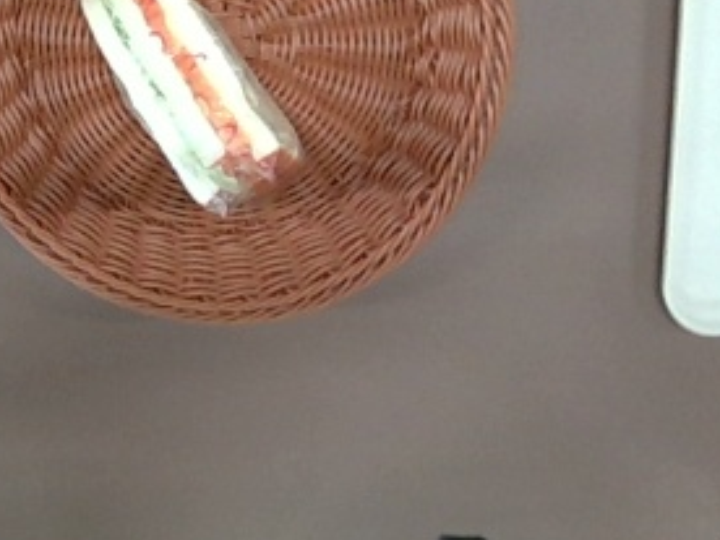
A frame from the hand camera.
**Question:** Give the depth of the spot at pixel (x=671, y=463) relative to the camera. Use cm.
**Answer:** 67.4 cm

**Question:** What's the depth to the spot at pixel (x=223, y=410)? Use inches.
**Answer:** 24.6 in

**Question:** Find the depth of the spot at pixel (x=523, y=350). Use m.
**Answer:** 0.635 m

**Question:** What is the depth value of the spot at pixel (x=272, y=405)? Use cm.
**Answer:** 62.7 cm

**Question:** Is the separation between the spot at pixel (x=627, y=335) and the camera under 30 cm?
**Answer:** No

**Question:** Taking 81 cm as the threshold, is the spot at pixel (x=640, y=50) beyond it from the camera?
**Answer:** No

